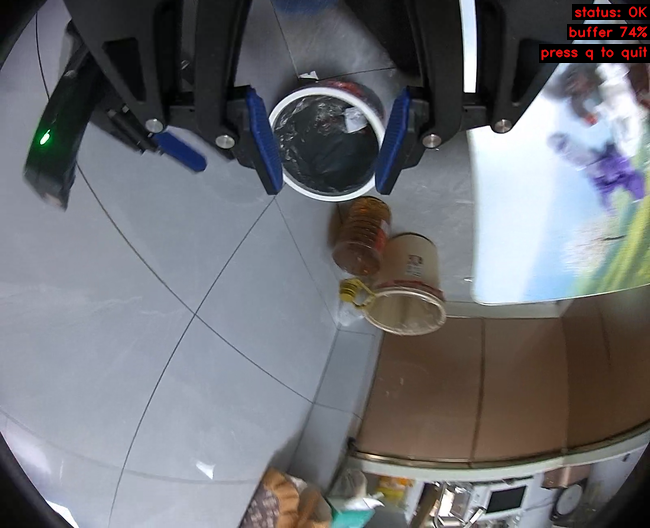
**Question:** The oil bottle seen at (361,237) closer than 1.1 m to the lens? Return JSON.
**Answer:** {"value": true}

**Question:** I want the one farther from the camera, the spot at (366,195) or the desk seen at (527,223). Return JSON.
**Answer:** {"value": "spot at (366,195)"}

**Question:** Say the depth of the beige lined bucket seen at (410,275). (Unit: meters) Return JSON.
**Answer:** {"value_m": 0.713}

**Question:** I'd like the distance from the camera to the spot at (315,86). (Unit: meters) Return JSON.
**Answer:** {"value_m": 0.362}

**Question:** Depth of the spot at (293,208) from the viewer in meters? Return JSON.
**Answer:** {"value_m": 0.605}

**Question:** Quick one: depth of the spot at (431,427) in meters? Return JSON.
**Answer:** {"value_m": 0.701}

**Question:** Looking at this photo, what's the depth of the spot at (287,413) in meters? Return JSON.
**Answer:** {"value_m": 0.588}

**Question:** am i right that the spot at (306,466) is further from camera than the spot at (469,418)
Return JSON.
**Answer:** {"value": false}

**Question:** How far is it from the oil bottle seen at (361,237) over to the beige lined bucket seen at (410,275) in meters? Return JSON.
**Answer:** {"value_m": 0.189}

